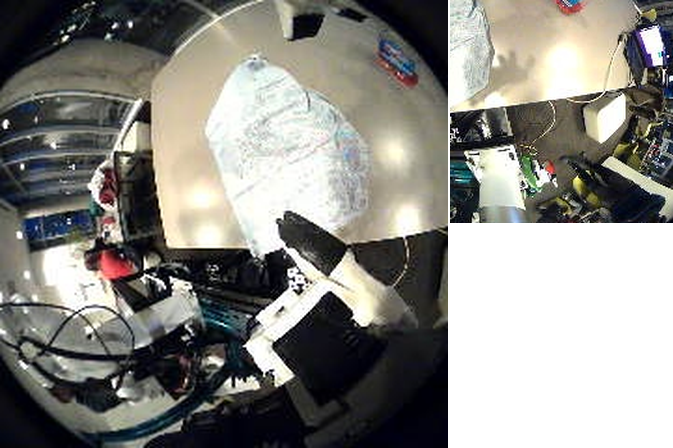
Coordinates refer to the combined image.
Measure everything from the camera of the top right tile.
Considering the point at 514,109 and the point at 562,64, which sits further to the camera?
the point at 514,109

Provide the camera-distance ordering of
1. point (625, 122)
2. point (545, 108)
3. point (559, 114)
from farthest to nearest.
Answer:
point (625, 122) → point (559, 114) → point (545, 108)

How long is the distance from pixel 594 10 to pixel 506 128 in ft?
2.74

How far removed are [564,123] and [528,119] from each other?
0.48m

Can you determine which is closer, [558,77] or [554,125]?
[558,77]

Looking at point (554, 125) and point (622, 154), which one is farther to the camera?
point (622, 154)

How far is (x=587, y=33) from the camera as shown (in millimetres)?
296

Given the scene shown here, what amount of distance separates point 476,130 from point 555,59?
639 millimetres

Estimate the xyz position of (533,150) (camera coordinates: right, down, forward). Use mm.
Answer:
(-335, 507, 1176)

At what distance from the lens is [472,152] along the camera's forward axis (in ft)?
0.55

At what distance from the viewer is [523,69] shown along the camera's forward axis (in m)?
0.23

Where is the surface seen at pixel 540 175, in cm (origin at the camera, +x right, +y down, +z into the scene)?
(-23.2, 78.3, 106.7)

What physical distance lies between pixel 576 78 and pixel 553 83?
3.52 inches

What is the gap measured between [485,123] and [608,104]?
1218 mm

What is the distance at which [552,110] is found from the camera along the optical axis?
1137 millimetres

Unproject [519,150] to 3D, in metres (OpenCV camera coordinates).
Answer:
(-0.462, 0.466, 1.030)

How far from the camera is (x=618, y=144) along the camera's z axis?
241.9 centimetres

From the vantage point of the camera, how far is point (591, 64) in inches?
13.32

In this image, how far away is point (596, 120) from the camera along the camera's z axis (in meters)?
1.13

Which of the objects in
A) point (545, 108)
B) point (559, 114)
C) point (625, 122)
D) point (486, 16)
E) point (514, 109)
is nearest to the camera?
point (486, 16)

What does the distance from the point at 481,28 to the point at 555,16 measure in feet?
0.77

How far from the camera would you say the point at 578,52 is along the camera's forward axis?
0.30 metres

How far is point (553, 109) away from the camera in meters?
1.14
